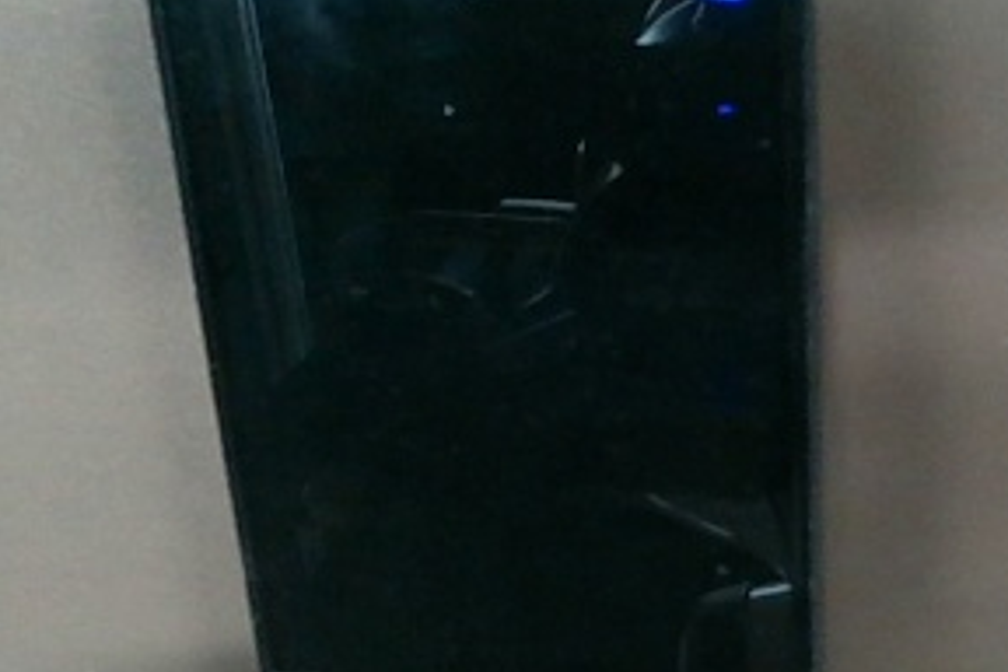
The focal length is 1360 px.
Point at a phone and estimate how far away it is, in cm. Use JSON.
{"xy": [484, 57], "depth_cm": 13.9}
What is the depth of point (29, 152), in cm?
16.1
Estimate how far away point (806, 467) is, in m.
0.15
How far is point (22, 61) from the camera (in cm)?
15.7
